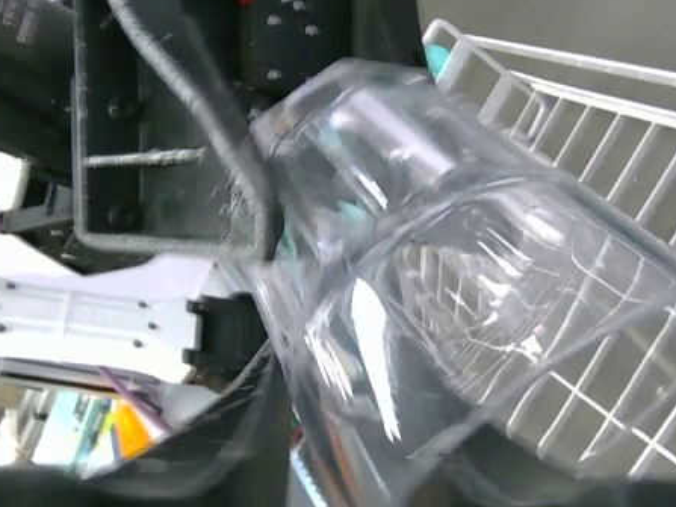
Query: Give the depth of the point at column 174, row 29 relative to the camera. Measure in m. Round it.
Result: 0.15
Query: What depth would a depth sensor at the camera report for the point at column 563, row 164 in m? Round it.
Result: 0.45
Query: Which would the camera see as farther away: the point at column 607, row 176 or the point at column 256, row 426?
Result: point at column 607, row 176
Query: When you look at this picture and think about how far things are from the camera, which would you say is nearer, the point at column 519, row 191 or the point at column 517, row 407?
Result: point at column 519, row 191
